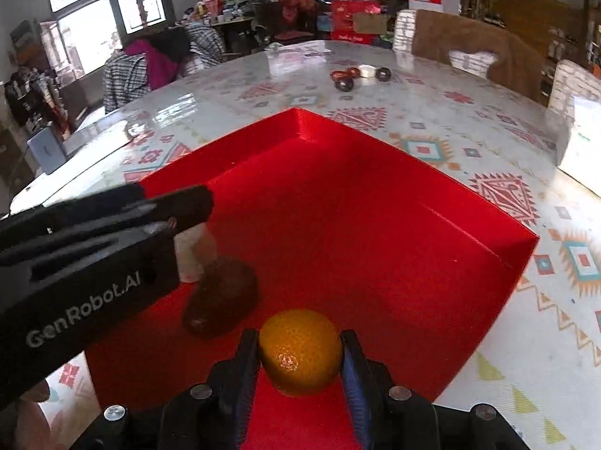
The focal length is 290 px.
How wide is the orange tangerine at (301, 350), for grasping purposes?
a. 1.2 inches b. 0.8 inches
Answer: a
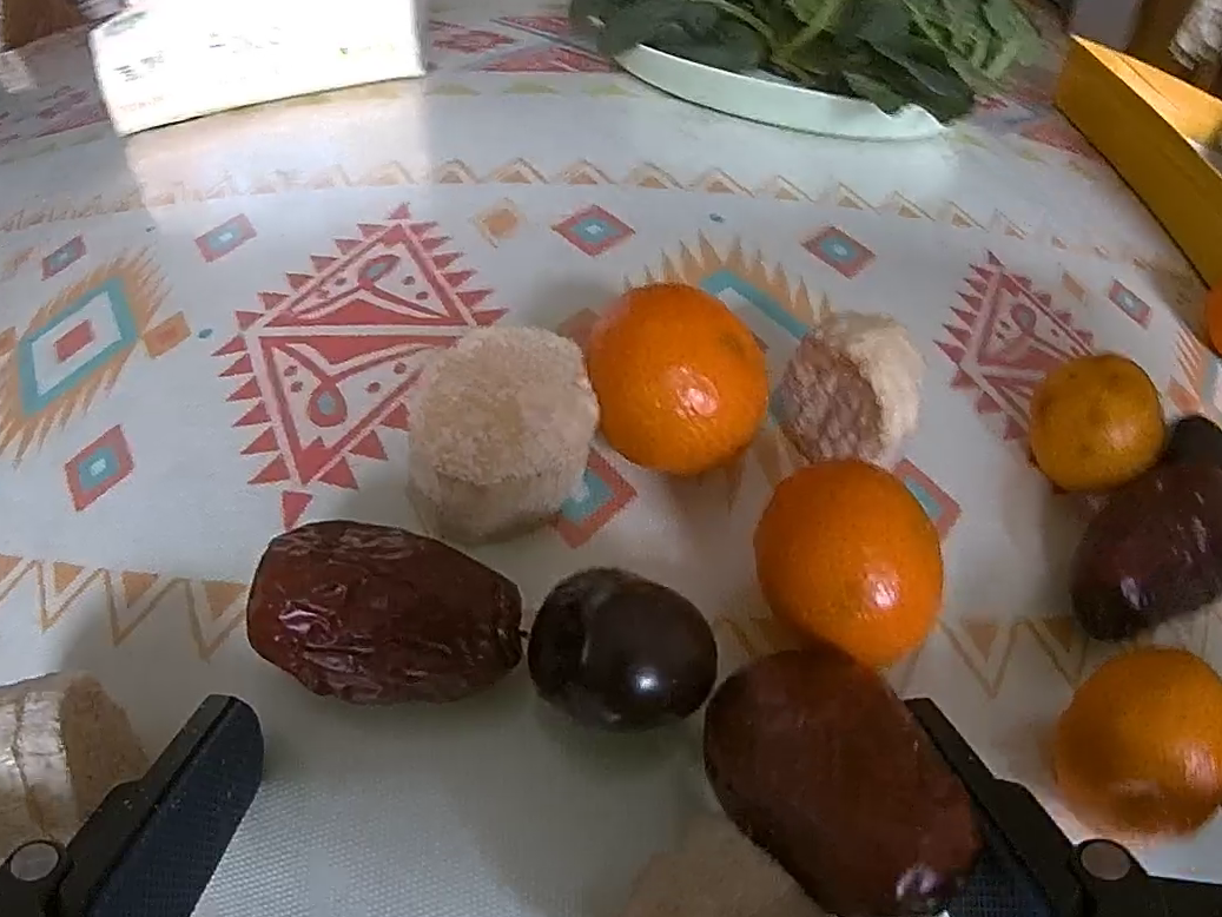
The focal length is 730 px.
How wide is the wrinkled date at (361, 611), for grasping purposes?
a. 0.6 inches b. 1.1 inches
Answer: b
